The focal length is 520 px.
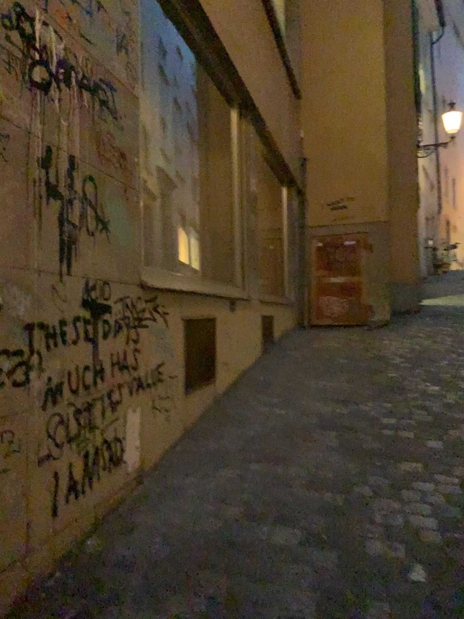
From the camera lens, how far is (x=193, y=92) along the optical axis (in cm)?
376

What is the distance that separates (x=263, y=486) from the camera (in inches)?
84.4

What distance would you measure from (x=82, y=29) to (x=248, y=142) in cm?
272

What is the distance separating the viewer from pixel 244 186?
4.30m

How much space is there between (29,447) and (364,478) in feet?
4.49

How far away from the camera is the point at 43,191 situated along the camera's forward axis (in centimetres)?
156

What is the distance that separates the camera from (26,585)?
1465 mm

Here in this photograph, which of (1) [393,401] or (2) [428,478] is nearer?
(2) [428,478]

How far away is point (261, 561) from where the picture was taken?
1.62 meters

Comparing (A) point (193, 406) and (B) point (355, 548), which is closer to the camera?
(B) point (355, 548)

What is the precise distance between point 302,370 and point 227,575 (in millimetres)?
2685

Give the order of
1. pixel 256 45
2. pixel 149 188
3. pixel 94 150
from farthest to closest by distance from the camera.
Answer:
pixel 256 45, pixel 149 188, pixel 94 150

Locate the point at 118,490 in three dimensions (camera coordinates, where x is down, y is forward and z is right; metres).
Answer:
(0.72, 1.98, -0.43)

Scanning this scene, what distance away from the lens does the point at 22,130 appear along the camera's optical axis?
1470 millimetres

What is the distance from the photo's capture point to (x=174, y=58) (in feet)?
11.0

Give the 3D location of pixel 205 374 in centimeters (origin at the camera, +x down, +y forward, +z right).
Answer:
(43, 306, -15)

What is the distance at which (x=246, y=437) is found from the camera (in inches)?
107

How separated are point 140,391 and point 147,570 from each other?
0.76 meters

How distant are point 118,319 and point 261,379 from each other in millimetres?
2096

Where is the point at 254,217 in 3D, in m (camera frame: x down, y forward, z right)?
(-0.73, 4.40, 0.19)

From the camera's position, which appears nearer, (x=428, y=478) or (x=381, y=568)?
(x=381, y=568)

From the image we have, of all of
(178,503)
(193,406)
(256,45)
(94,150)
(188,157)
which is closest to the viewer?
(94,150)

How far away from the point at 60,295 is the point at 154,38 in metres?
2.04
